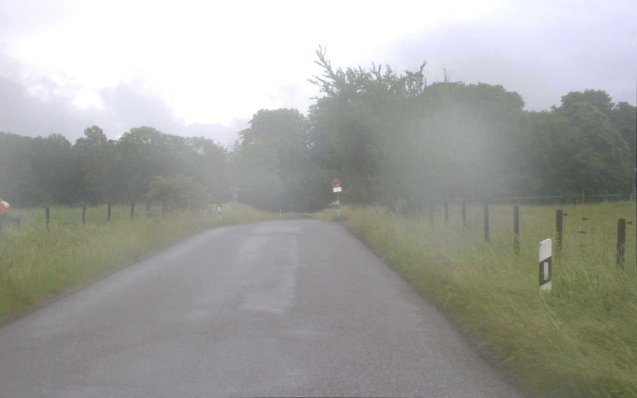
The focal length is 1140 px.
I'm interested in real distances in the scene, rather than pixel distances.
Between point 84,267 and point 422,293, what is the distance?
579 cm

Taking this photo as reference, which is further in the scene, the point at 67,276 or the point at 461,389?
the point at 67,276

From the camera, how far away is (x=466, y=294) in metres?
14.6

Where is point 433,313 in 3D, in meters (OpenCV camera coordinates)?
(1.42, 1.43, 13.77)

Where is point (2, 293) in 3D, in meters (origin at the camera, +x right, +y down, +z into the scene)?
(-3.87, 1.20, 14.00)

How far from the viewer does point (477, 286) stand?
12847 mm

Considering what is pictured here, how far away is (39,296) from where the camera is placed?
1464 cm

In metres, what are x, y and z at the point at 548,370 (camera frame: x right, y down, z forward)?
(1.82, 1.37, 8.90)

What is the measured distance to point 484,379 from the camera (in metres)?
9.16

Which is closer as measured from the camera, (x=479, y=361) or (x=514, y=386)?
(x=514, y=386)

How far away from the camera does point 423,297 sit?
15801 mm

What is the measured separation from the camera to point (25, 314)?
45.8 ft

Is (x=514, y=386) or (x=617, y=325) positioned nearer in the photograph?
(x=617, y=325)

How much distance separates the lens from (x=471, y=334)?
1217cm

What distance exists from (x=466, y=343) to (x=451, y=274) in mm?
3758

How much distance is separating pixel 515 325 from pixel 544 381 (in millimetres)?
1857

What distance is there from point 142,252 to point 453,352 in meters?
15.3

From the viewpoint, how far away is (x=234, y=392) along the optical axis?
8.25m

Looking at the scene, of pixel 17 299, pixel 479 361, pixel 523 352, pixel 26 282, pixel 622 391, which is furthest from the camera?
pixel 26 282

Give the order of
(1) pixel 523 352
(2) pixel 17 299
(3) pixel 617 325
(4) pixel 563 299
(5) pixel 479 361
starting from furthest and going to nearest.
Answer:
(2) pixel 17 299 → (4) pixel 563 299 → (5) pixel 479 361 → (1) pixel 523 352 → (3) pixel 617 325

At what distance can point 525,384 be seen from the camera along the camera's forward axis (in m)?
9.42

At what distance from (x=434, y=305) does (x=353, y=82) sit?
137ft

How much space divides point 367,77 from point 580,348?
4663 centimetres
